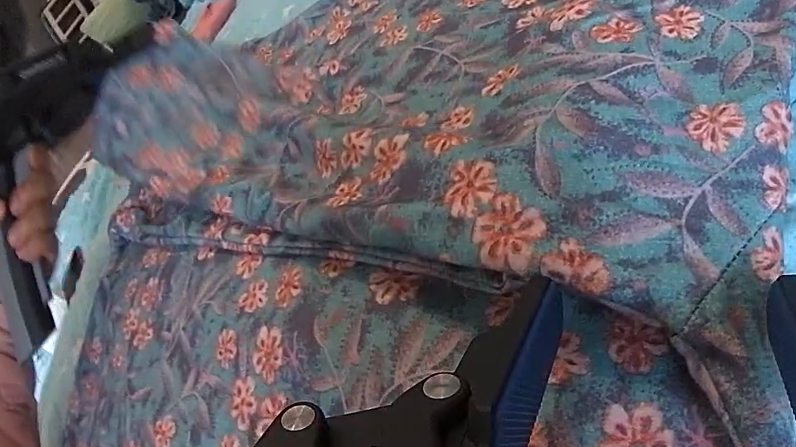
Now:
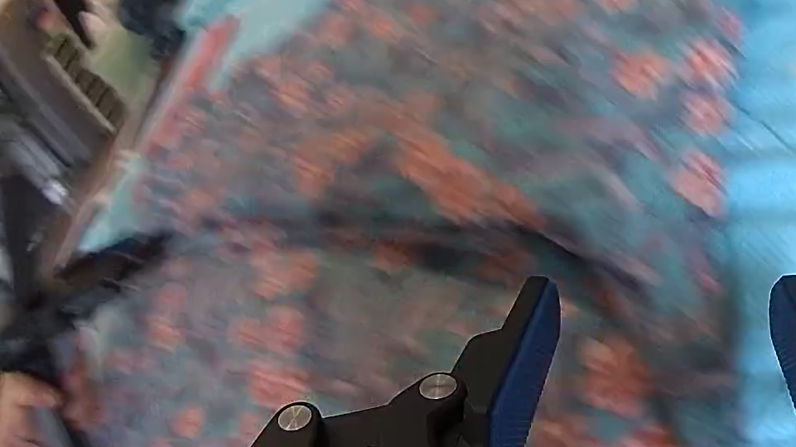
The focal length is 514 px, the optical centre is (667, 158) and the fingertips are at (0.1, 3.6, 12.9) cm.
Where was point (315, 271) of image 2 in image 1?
[305, 285]
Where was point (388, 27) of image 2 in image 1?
[390, 26]
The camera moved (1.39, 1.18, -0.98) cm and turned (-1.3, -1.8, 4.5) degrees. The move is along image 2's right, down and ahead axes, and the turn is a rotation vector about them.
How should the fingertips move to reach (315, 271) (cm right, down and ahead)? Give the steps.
Same point in image 1: (305, 285)
Lens distortion: too large to triangulate
Depth by eye ≈ 16.4 cm
Right of the camera ≈ -13.9 cm
Down from the camera ≈ 4.5 cm
From the fingertips = (right, down, depth) - fingertips = (-13.9, 4.5, 16.4) - (0.1, 3.6, 12.9) = (-14.0, 0.9, 3.5) cm
Would the fingertips close on that exact spot? no
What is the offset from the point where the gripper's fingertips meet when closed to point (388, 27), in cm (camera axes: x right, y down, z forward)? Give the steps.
Same point in image 1: (390, 26)
Lens distortion: too large to triangulate
Depth by eye ≈ 26.7 cm
Right of the camera ≈ -16.7 cm
Down from the camera ≈ -7.8 cm
From the fingertips = (right, down, depth) - fingertips = (-16.7, -7.8, 26.7) - (0.1, 3.6, 12.9) = (-16.8, -11.4, 13.8) cm
Would the fingertips close on that exact spot? no
